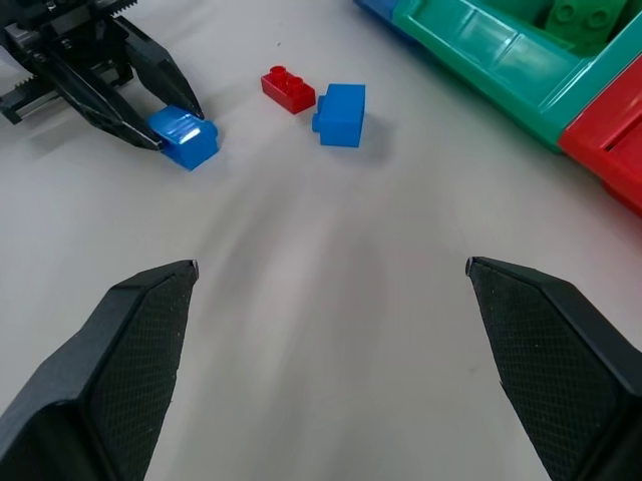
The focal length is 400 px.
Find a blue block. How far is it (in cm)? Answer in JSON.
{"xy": [337, 120], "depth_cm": 19.2}
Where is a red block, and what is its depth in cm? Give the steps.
Position in the image: (286, 89)
Edges: (268, 74), (311, 107)
Span in the image = sqrt((311 - 268)^2 + (107 - 74)^2) = 54 px
Physical span ≈ 3.2 cm
Distance = focal length * physical span / span in the image = 400 * 3.2 / 54 = 23.7 cm
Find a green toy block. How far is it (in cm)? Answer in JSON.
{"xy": [529, 74], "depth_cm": 16.8}
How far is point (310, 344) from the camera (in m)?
0.14
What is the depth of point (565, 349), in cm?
6.6
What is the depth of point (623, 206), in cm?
16.5
